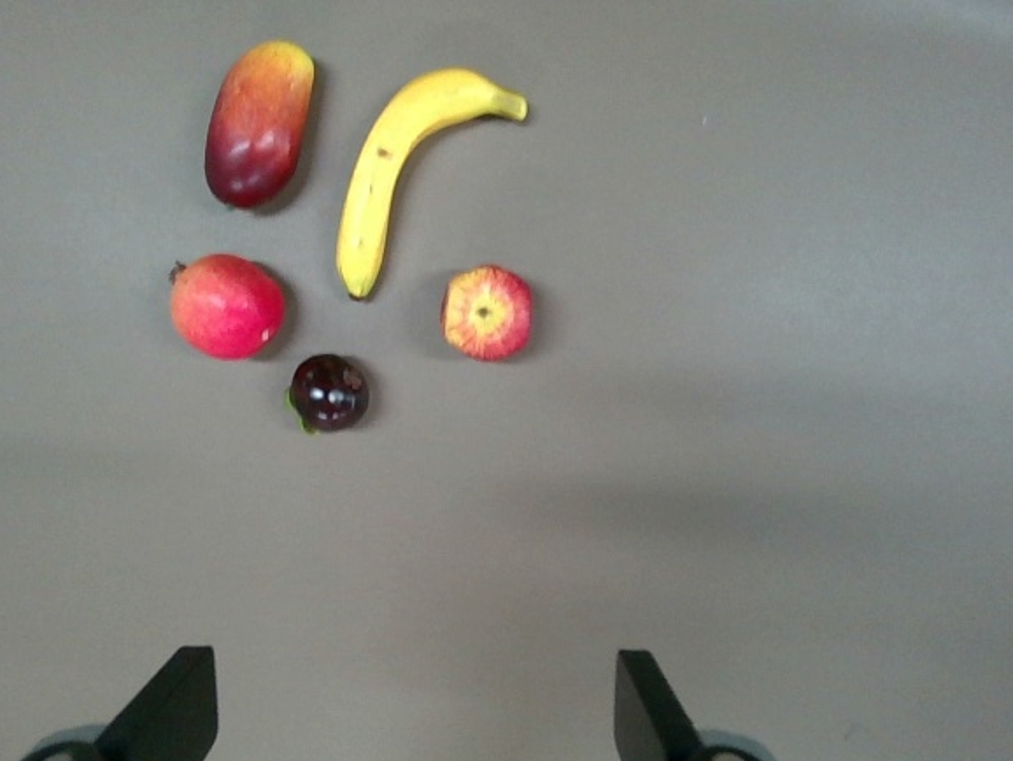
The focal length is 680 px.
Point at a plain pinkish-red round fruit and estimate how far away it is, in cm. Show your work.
Position in the image: (226, 307)
Edge pixels: (188, 267), (266, 345)
Size in the image = sqrt((266 - 188)**2 + (345 - 267)**2) = 110 px
Real size ~ 7.6 cm
Distance = focal length * real size / size in the image = 680 * 7.6 / 110 = 47.0 cm
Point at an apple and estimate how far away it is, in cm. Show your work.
Position in the image: (488, 314)
Edge pixels: (483, 360), (492, 266)
Size in the image = sqrt((492 - 483)**2 + (360 - 266)**2) = 94 px
Real size ~ 6.6 cm
Distance = focal length * real size / size in the image = 680 * 6.6 / 94 = 47.7 cm
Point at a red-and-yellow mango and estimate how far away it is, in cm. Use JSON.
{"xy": [262, 123], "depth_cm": 47.3}
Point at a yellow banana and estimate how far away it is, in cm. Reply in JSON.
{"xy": [391, 167], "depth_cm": 49.1}
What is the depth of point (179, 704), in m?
0.131
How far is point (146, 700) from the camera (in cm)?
12.4
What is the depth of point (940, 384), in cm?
53.5
